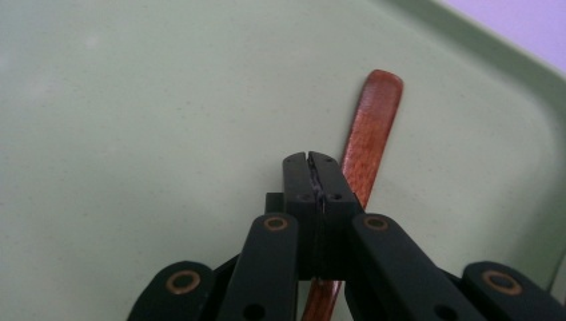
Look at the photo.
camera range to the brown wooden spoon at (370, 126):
12.0 centimeters
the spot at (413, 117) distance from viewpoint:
12.4 centimeters
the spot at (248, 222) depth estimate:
11.3 centimeters
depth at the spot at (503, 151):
11.8 centimeters
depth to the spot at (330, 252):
7.6 centimeters
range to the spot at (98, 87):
13.1 centimeters
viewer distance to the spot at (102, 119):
12.7 centimeters
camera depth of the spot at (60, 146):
12.4 centimeters
